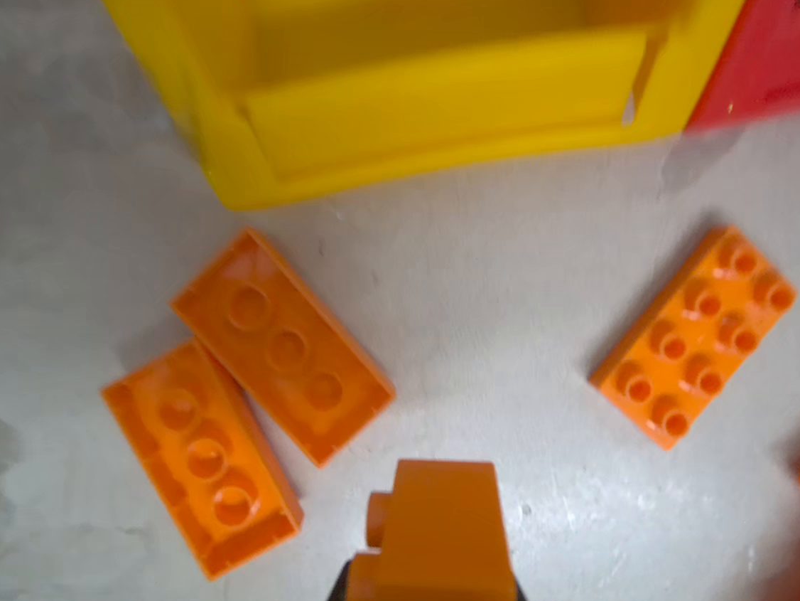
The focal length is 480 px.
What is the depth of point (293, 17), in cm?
14.3
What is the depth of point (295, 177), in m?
0.12
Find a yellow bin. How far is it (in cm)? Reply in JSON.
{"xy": [518, 66], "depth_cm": 10.6}
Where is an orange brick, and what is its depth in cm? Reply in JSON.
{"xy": [182, 413], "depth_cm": 14.4}
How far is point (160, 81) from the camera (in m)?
0.09
